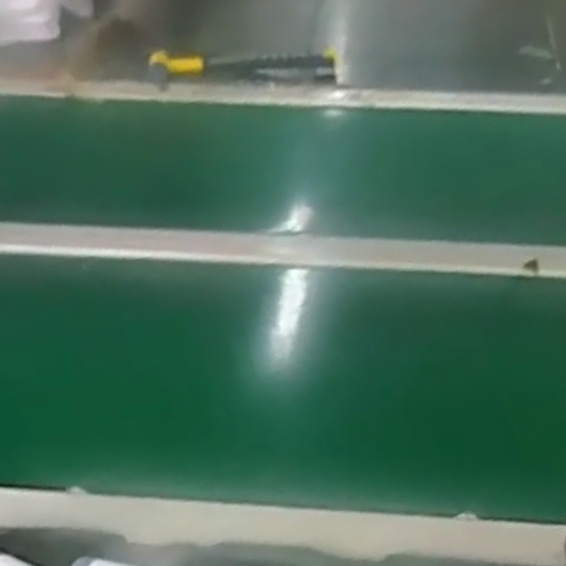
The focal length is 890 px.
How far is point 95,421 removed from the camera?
893 mm

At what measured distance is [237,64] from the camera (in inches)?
47.09

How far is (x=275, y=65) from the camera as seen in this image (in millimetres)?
1196

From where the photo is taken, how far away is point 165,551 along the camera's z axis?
0.57 metres

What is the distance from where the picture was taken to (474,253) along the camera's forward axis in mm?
875

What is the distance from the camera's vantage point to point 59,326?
871 mm

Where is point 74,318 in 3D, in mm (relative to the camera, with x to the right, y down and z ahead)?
(-203, 37, 880)

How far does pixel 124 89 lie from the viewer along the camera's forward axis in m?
1.15

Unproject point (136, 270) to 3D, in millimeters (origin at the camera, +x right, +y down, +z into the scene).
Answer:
(-148, -10, 919)

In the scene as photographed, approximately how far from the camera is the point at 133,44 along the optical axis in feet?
4.65

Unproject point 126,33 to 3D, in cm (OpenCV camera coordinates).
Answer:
(-23.3, -36.6, 141.1)

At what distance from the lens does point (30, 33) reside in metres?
1.27
